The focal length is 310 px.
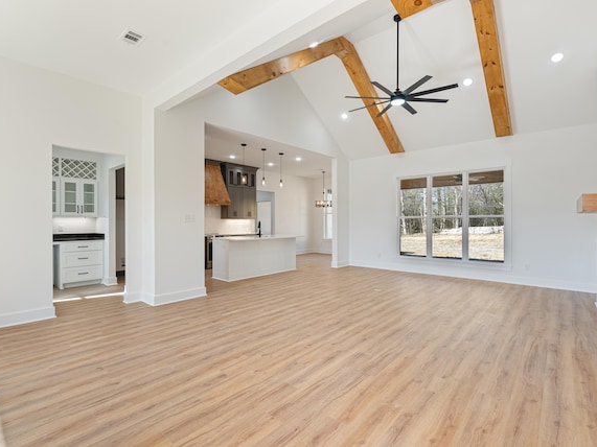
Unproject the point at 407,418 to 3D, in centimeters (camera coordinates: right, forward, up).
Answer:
(68, 188, -121)

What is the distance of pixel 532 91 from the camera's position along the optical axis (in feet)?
16.9

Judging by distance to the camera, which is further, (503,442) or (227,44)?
(227,44)

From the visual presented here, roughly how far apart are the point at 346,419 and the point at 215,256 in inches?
207

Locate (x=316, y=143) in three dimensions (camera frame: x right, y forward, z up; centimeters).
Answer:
(43, 733, 192)

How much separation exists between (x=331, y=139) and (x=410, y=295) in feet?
14.8

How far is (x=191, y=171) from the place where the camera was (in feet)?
16.1

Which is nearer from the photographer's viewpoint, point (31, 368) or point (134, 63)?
point (31, 368)

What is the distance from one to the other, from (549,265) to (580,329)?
266 centimetres

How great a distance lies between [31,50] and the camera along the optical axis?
11.3ft

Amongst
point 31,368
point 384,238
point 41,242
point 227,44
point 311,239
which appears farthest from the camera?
point 311,239

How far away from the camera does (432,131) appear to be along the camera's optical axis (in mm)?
6602

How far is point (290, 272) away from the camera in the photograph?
7423 mm

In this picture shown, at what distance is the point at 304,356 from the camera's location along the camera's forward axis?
275 cm

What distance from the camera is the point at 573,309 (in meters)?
4.20

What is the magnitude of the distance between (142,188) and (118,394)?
10.9ft

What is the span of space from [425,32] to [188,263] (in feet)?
17.5

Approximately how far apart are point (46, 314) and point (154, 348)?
6.51ft

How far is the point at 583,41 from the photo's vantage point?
4302 millimetres

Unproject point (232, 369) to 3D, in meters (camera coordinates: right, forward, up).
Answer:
(-0.54, 2.53, -1.20)

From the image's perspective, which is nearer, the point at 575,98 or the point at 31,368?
the point at 31,368

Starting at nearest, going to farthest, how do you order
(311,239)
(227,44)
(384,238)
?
(227,44) < (384,238) < (311,239)

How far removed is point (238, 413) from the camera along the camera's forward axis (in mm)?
1947
